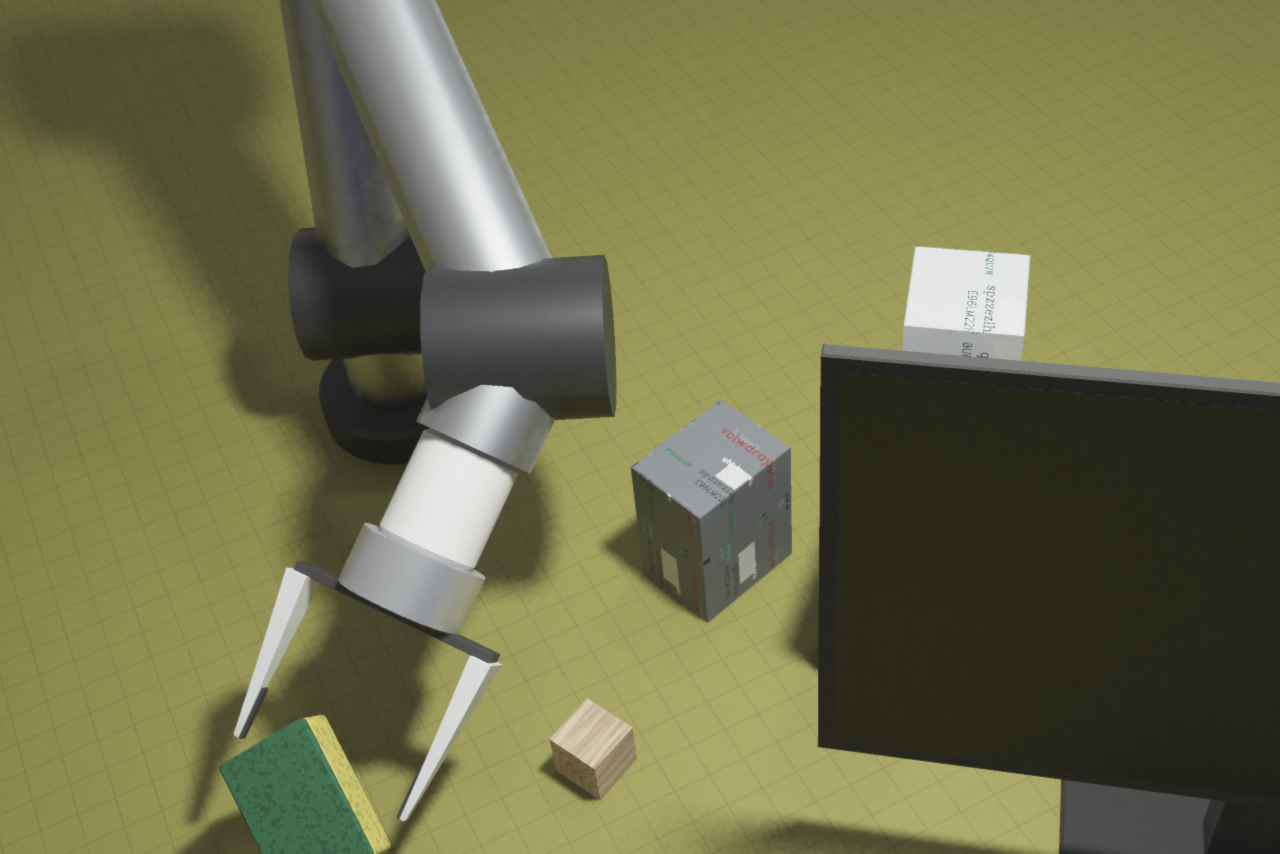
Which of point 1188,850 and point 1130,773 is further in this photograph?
point 1188,850

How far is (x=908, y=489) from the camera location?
74.9 cm

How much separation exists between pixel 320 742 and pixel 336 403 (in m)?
0.36

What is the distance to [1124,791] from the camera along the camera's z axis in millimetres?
982

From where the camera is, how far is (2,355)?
1350mm

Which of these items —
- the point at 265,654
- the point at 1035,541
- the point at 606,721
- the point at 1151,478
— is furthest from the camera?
the point at 606,721

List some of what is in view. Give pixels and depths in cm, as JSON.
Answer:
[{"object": "cube", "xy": [593, 748], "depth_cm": 100.0}]

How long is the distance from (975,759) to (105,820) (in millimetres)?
552

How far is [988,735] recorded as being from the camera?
0.88 m

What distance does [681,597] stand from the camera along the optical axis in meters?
1.11

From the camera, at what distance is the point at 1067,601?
0.79 m

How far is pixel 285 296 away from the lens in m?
1.38

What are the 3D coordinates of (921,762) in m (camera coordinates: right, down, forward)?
(0.178, 0.212, 1.017)

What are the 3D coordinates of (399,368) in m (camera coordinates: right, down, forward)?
(-0.178, -0.043, 1.190)

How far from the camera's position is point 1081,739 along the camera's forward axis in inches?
34.13

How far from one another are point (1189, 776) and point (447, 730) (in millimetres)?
414

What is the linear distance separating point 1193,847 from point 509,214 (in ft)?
1.81

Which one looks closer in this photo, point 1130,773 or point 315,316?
point 1130,773
